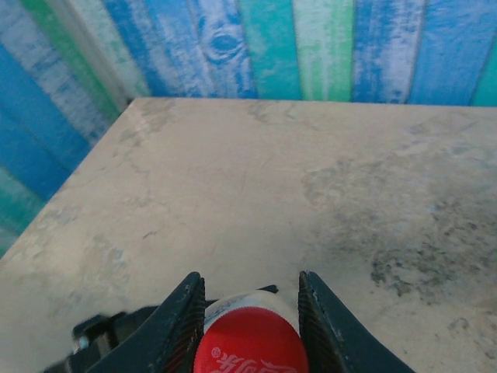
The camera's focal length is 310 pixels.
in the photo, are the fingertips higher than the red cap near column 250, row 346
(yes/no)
yes
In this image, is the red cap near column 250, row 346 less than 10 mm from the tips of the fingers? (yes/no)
no
